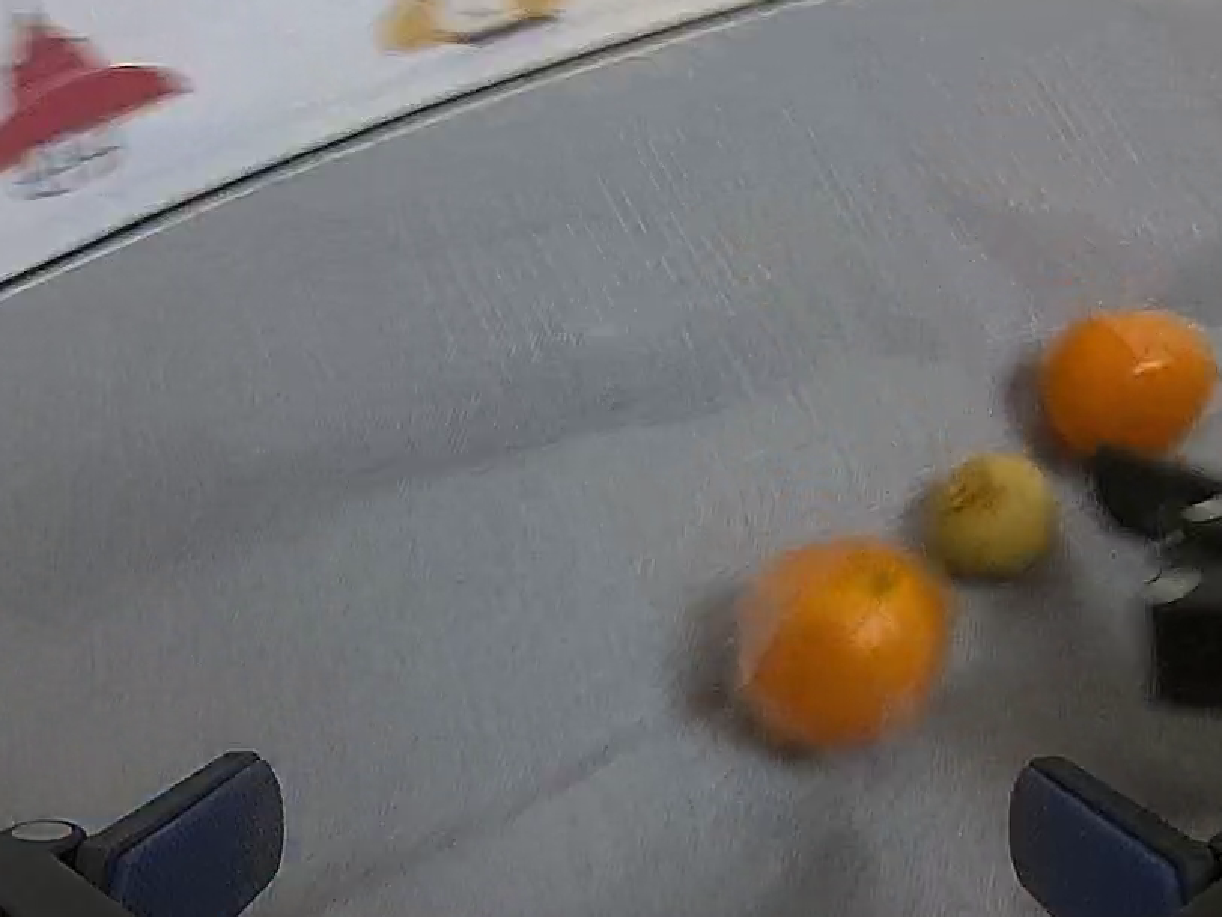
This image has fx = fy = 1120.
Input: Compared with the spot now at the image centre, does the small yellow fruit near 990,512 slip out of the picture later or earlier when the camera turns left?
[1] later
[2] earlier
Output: 2
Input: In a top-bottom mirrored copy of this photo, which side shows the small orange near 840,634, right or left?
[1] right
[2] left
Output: 1
